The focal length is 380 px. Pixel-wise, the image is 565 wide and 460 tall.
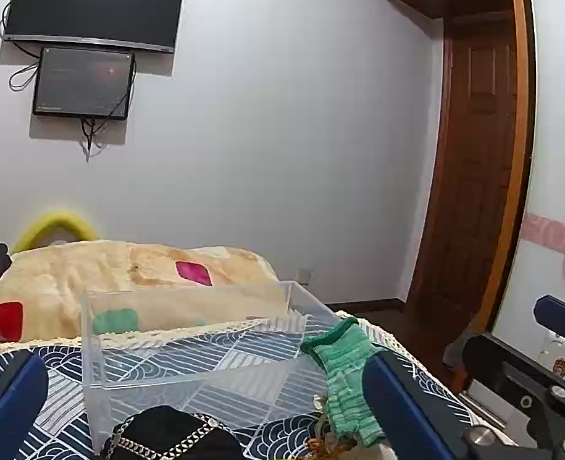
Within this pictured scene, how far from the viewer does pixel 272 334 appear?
1.553ft

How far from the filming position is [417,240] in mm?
2476

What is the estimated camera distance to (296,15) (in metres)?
1.730

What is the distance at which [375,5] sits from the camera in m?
1.963

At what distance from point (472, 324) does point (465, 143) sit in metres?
1.064

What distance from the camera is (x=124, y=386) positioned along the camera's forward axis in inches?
9.11

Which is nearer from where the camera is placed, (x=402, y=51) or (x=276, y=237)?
(x=276, y=237)

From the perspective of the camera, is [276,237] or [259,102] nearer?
[259,102]

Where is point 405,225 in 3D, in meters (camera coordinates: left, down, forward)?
(-0.827, -0.032, 2.453)

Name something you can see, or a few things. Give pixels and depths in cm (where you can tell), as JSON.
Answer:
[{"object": "patterned quilt", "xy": [131, 273], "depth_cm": 78.7}, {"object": "clear plastic bin", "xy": [199, 349]}, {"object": "green knitted glove", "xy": [344, 382], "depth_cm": 26.7}]

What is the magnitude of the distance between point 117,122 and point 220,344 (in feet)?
4.307

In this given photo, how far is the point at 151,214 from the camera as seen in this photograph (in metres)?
1.607

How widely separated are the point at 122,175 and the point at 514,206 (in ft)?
5.205

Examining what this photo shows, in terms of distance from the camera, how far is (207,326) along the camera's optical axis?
1.461 feet

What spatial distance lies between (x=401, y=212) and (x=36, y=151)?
6.887ft

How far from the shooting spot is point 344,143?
2041 millimetres

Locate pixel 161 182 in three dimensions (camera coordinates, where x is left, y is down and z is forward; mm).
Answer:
(525, -214, 1596)

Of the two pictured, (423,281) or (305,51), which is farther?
(423,281)
